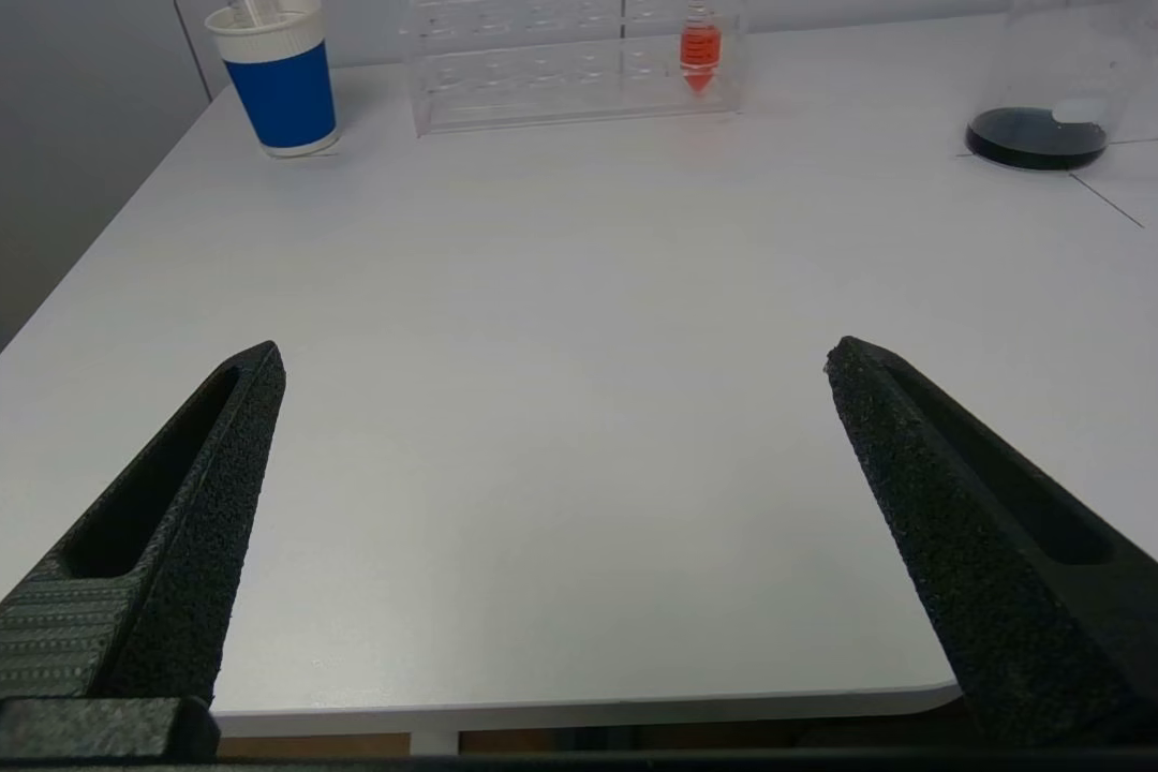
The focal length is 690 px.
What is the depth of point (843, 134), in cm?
47.0
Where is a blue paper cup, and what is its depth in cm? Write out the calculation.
Position in the image: (276, 52)
Edges: (235, 86), (328, 72)
Apparent span = sqrt((328 - 235)**2 + (86 - 72)**2) = 94 px
Physical span ~ 6.4 cm
Depth = focal length * physical span / apparent span = 690 * 6.4 / 94 = 47.0 cm
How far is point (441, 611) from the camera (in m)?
0.241
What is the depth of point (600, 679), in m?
0.217
